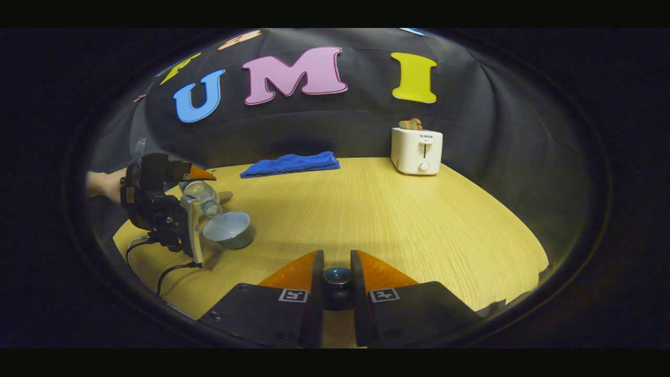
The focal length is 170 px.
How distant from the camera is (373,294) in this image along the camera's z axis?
7.0cm

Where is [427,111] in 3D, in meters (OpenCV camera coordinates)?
(0.346, -0.347, 0.493)

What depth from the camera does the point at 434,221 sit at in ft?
0.858

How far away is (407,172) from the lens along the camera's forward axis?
1.503ft

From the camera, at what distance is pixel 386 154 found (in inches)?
24.91

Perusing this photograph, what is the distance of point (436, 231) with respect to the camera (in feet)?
0.780

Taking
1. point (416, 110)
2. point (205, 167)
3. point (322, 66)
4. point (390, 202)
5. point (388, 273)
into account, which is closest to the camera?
point (388, 273)

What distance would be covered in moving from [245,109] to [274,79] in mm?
169

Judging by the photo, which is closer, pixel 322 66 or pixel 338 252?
pixel 338 252

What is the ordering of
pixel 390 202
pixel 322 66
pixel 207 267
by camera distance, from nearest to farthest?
pixel 207 267
pixel 390 202
pixel 322 66

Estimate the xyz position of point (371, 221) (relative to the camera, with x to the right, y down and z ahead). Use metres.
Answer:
(0.063, 0.056, 0.285)

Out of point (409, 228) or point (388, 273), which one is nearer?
point (388, 273)

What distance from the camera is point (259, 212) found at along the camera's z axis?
0.325m

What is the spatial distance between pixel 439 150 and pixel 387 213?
0.961 feet

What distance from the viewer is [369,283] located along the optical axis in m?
0.088

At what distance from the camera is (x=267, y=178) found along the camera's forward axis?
50.8cm

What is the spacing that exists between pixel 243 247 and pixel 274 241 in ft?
0.180

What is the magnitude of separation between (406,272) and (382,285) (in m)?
0.120

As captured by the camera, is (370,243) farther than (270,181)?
No

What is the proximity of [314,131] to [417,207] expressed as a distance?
46.0 centimetres

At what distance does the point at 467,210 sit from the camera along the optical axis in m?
0.273

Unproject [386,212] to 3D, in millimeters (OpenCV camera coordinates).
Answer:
(94, 43, 304)

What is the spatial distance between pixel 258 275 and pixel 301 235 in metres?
0.102
